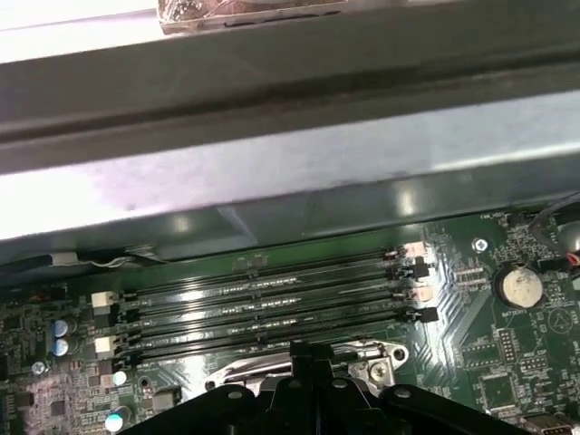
<question>What's the depth of the point at (x=498, y=393) in this frame? In cm, please.</question>
<answer>17.8cm.</answer>
<question>distance camera the point at (x=507, y=241)
In cm, please.</question>
<answer>18.9cm.</answer>
<question>Need depth of the point at (x=96, y=269) from the camera. In cm, please.</question>
<answer>17.8cm.</answer>
<question>Tell me the distance from the viewpoint to the point at (x=421, y=285). In cm, please.</question>
<answer>17.0cm.</answer>
<question>distance from camera to the point at (x=89, y=271)? In cm, please.</question>
<answer>17.9cm.</answer>
